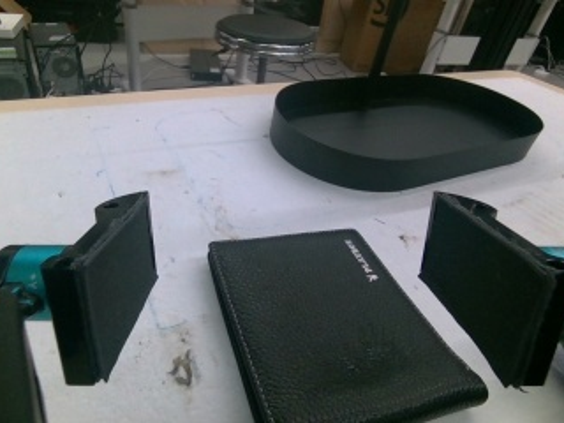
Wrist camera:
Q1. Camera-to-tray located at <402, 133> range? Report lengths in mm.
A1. ~402 mm

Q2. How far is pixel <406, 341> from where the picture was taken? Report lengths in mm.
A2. ~177 mm

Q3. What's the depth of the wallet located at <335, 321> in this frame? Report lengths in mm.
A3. ~180 mm

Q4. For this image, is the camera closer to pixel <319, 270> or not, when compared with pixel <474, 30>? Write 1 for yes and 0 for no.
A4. 1

